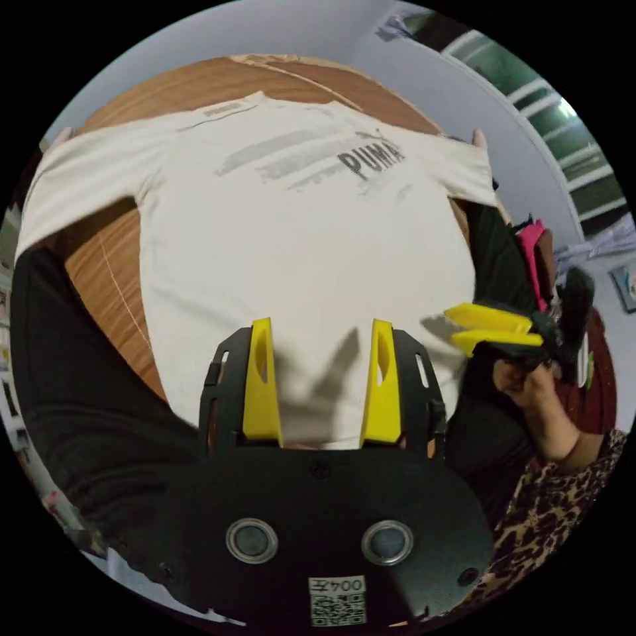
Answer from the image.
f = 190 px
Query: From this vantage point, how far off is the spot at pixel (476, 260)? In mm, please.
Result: 357mm
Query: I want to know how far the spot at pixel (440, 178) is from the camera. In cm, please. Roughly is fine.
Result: 36cm
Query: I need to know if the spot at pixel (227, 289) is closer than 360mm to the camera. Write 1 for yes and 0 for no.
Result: 1
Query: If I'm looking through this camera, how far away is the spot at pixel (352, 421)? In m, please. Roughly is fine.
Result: 0.23m
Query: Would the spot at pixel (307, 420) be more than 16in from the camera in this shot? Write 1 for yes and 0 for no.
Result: 0
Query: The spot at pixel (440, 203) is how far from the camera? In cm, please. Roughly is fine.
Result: 35cm
